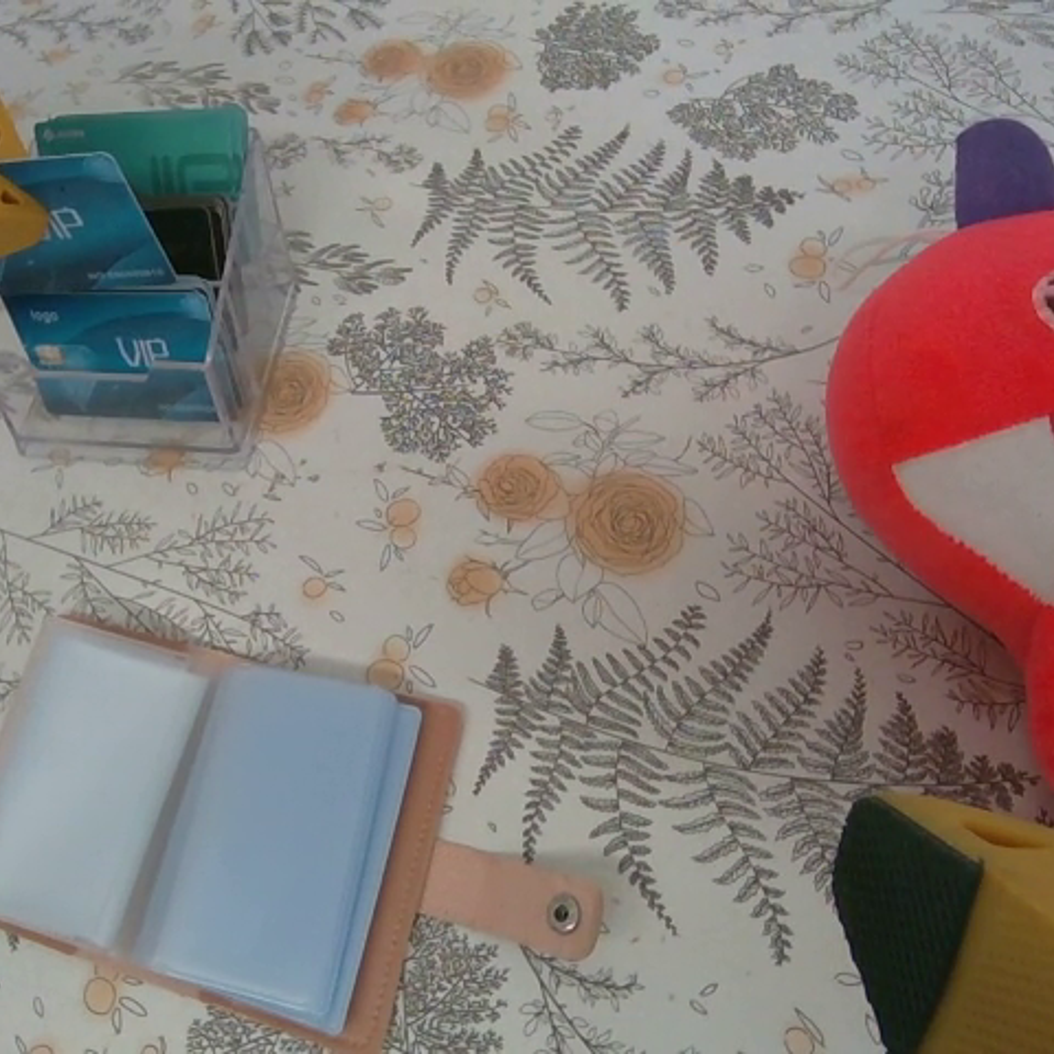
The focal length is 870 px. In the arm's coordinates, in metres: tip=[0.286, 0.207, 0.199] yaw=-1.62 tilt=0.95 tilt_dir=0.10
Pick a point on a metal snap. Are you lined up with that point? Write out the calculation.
Metal snap: at (563, 912)
Where the gripper would land if it went straight down: (533, 920)
Gap right in the image ≈ 0.009 m
Gap up in the image ≈ 0.001 m
Image right, in the arm's axes = (cos(yaw), sin(yaw)) = (cos(-1.62), sin(-1.62)) = (-0.049, -0.999)
Image up, in the arm's axes = (-sin(yaw), cos(yaw)) = (0.999, -0.049)
Move = gap right * image right + gap up * image up = 0.009 * (-0.049, -0.999) + 0.001 * (0.999, -0.049) = (0.001, -0.009) m
Target = tip + move = (0.286, 0.207) + (0.001, -0.009) = (0.287, 0.198) m
Length of the move = sqrt(0.001^2 + (-0.009)^2) = 0.009 m
Lined up (within 0.02 m)? 0.009 < 0.02, so yes
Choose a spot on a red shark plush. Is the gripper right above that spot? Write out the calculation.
Red shark plush: at (967, 363)
Where the gripper would land if it went straight down: (533, 920)
Gap right in the image ≈ 0.119 m
Gap up in the image ≈ 0.116 m
Image right, in the arm's axes = (cos(yaw), sin(yaw)) = (cos(-1.62), sin(-1.62)) = (-0.049, -0.999)
Image up, in the arm's axes = (-sin(yaw), cos(yaw)) = (0.999, -0.049)
Move = gap right * image right + gap up * image up = 0.119 * (-0.049, -0.999) + 0.116 * (0.999, -0.049) = (0.110, -0.125) m
Target = tip + move = (0.286, 0.207) + (0.110, -0.125) = (0.396, 0.082) m
Length of the move = sqrt(0.110^2 + (-0.125)^2) = 0.167 m
Lined up (within 0.02 m)? 0.167 >= 0.02, so no
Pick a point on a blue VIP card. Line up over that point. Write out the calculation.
Blue VIP card: at (99, 247)
Where the gripper would land if it went straight down: (533, 920)
Gap right in the image ≈ -0.123 m
Gap up in the image ≈ 0.204 m
Image right, in the arm's axes = (cos(yaw), sin(yaw)) = (cos(-1.62), sin(-1.62)) = (-0.049, -0.999)
Image up, in the arm's axes = (-sin(yaw), cos(yaw)) = (0.999, -0.049)
Move = gap right * image right + gap up * image up = -0.123 * (-0.049, -0.999) + 0.204 * (0.999, -0.049) = (0.210, 0.113) m
Target = tip + move = (0.286, 0.207) + (0.210, 0.113) = (0.496, 0.320) m
Length of the move = sqrt(0.210^2 + 0.113^2) = 0.238 m
Lined up to begin with (within 0.02 m)? 0.238 >= 0.02, so no
